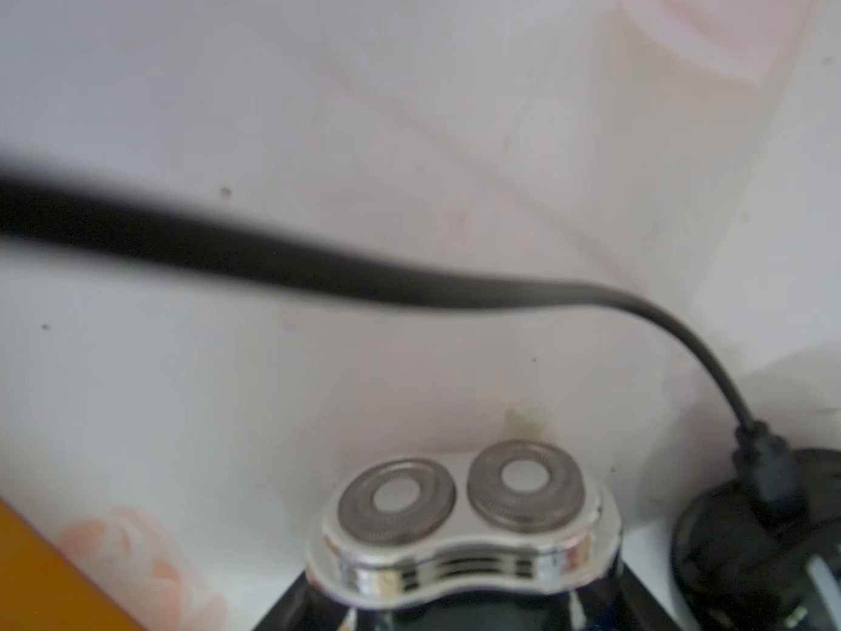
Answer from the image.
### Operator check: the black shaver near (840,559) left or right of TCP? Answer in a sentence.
Measured against the claw, the black shaver near (840,559) lies right.

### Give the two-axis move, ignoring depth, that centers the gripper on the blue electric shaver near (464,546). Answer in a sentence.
In the plane at right angles to the fingers, the tool must move to align with the blue electric shaver near (464,546) by 0.001 meters to the left and 0.032 meters up.

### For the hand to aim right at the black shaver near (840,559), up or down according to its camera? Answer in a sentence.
To line up on the black shaver near (840,559), the camera view shows the gripper should go up.

